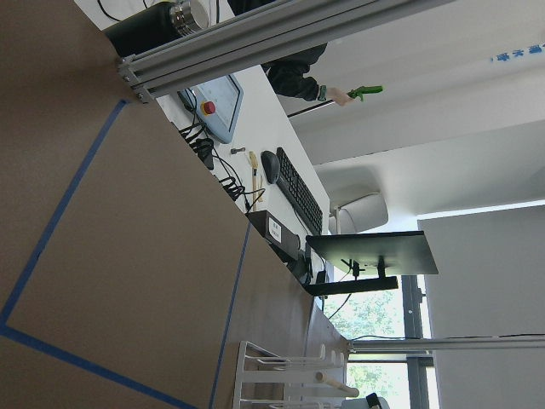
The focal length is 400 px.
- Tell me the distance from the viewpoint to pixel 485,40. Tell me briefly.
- Estimated at 8.0 feet.
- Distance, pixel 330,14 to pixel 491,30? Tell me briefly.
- Just about 8.1 feet.
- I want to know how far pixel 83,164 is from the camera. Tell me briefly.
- 1.7 feet.
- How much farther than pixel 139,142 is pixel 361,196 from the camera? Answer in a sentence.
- I'd say 7.0 feet.
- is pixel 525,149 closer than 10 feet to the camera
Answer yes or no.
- Yes
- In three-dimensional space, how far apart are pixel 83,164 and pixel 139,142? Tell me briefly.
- 0.4 feet
